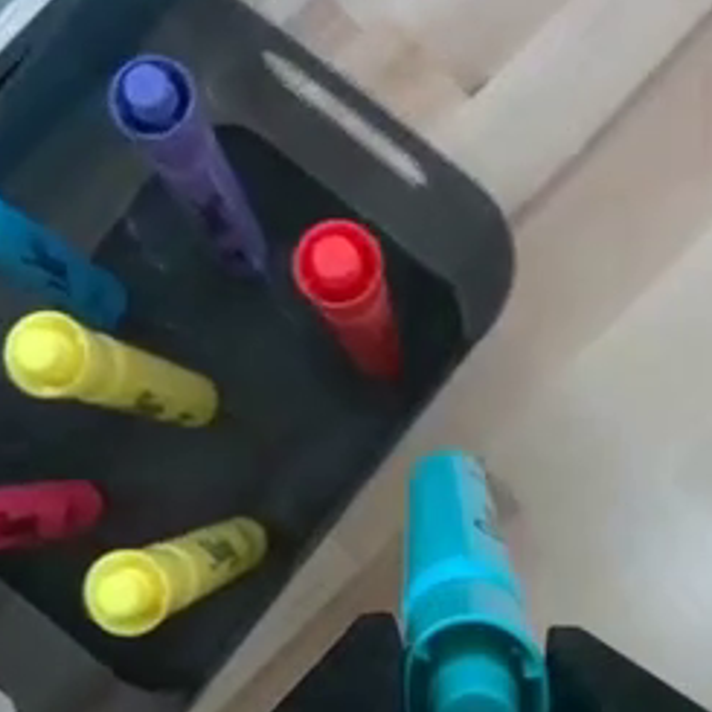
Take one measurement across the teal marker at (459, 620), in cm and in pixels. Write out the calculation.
True span ≈ 1.4 cm
Opposite edges: (399, 624), (527, 616)
Apparent span = √((527 - 399)² + (624 - 616)²) = 128 px
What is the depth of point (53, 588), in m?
0.326
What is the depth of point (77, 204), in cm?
32.2
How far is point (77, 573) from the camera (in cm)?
32.5
